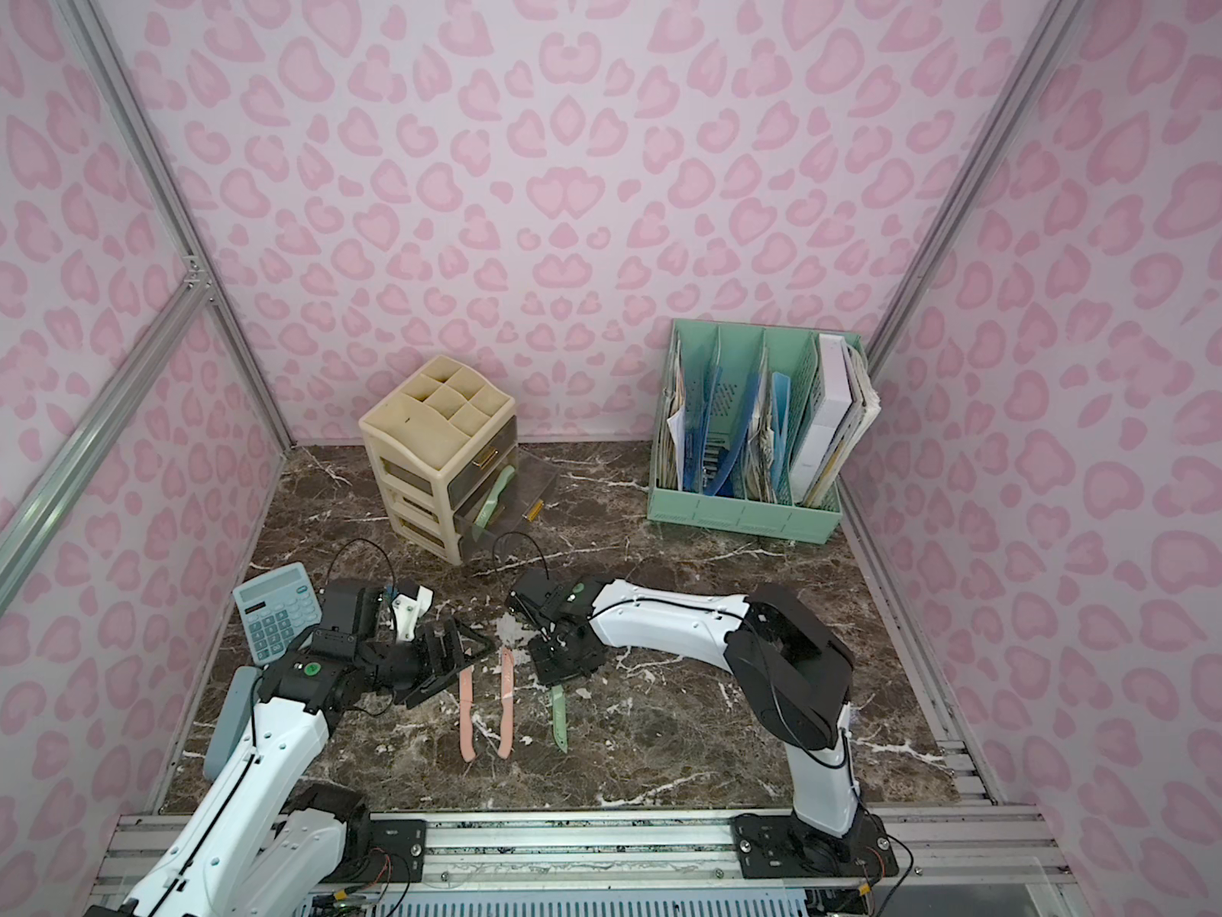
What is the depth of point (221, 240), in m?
0.935
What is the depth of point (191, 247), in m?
0.909
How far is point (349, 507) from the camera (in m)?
1.131
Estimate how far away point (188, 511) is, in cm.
94.8
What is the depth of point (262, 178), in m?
0.868
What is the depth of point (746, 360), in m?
1.076
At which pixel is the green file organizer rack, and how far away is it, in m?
(753, 422), 0.952 m
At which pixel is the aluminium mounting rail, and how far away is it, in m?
(672, 853), 0.762 m
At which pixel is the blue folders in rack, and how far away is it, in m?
(701, 403), 0.986 m
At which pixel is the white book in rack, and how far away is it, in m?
(844, 400), 0.925 m
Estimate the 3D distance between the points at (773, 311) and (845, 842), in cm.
83.6
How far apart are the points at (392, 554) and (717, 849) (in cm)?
68.4
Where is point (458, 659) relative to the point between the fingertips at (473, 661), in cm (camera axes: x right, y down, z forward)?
-0.8, -3.3, -9.9
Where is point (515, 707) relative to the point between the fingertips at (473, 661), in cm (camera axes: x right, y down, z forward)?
5.3, 10.1, 10.3
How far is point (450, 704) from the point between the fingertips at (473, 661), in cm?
15.4
